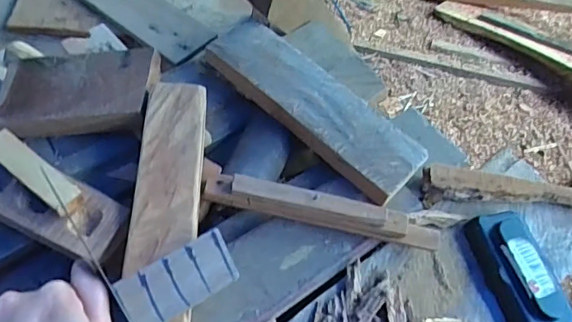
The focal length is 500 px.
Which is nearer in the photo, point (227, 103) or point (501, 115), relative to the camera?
point (227, 103)

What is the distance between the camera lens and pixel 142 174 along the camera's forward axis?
0.40 m

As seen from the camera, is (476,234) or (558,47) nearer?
(476,234)

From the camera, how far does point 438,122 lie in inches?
53.18

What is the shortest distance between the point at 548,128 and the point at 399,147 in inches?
42.62

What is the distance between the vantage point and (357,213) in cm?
39.0

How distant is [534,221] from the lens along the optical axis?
1.472 feet

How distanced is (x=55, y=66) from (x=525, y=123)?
124.2 centimetres

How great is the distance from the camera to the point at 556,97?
1396 mm

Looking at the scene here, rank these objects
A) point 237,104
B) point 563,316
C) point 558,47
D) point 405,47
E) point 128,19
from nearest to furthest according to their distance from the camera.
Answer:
1. point 563,316
2. point 237,104
3. point 128,19
4. point 558,47
5. point 405,47

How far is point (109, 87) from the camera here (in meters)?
0.45

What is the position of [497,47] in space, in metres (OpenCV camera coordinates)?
(0.621, -0.332, 1.467)

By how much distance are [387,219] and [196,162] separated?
0.16 meters

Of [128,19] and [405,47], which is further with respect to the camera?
[405,47]

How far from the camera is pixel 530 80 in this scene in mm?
1419

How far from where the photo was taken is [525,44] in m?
1.39

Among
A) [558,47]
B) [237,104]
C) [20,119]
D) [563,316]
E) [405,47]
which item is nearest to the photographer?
[563,316]

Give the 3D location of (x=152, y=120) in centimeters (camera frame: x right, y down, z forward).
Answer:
(-11.2, -3.4, 42.0)

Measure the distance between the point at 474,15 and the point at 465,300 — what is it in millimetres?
1300

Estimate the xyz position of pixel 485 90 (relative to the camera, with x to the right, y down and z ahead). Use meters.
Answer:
(0.564, -0.201, 1.417)

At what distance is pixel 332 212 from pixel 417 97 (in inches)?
42.51

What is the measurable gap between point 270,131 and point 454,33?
1.24m

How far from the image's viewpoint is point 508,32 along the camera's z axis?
1438mm
